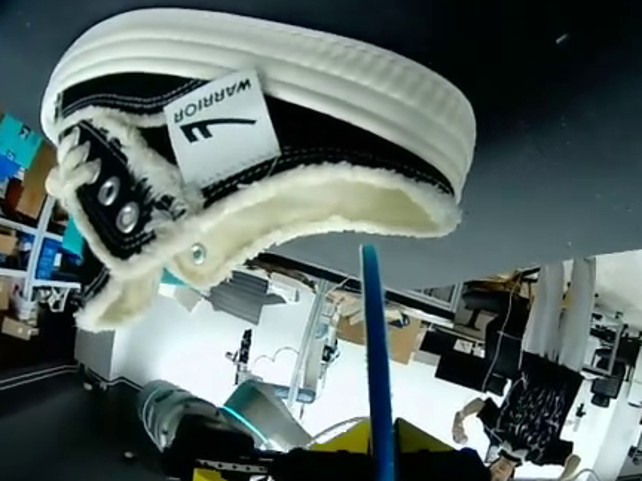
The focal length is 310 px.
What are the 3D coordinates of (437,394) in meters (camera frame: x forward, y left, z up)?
(2.857, -1.217, -1.623)

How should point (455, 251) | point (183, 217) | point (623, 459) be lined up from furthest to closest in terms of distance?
point (623, 459) → point (455, 251) → point (183, 217)

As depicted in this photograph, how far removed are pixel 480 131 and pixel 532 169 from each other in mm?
35

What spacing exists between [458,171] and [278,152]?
6.7cm

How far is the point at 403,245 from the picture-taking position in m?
0.35

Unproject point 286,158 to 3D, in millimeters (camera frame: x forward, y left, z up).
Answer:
(99, 12, 27)

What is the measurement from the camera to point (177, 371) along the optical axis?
3154mm

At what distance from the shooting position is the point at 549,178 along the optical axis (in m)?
0.12

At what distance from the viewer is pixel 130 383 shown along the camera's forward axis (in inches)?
119.84

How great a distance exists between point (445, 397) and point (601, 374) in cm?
177.3

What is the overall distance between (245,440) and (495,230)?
0.955 ft

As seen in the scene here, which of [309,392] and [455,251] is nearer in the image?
[455,251]

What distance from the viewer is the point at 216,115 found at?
94 millimetres

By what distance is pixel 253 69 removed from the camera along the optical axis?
94 mm

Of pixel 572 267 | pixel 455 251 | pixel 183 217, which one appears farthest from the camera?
pixel 572 267

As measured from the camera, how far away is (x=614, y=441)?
6.441 feet

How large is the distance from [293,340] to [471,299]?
6.068 ft

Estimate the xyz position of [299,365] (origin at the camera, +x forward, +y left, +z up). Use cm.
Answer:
(134.7, 11.1, -56.6)

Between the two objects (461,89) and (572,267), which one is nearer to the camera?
(461,89)

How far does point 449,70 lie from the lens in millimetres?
96

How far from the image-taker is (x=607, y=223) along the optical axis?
12.3 centimetres

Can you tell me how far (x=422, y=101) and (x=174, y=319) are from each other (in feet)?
12.19

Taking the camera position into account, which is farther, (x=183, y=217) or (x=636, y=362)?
(x=636, y=362)
